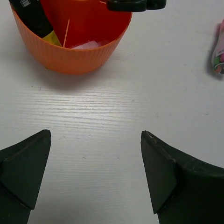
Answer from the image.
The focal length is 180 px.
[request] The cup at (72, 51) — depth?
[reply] That's 206 mm.
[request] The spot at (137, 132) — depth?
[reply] That's 305 mm.
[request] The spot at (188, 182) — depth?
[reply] That's 68 mm.
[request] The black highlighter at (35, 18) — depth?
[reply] That's 203 mm.
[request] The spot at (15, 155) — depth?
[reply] That's 90 mm.
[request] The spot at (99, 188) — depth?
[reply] That's 270 mm.
